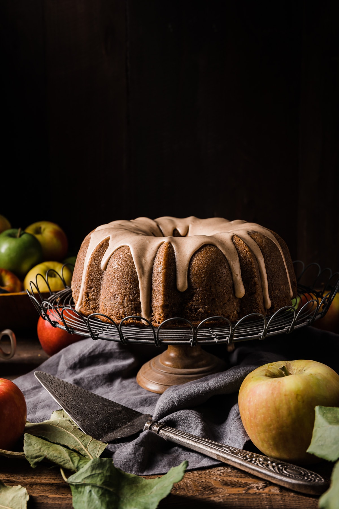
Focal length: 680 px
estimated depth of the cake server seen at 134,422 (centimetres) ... 58.8
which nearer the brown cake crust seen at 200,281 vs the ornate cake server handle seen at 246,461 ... ornate cake server handle
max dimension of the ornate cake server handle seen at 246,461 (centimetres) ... 14.7
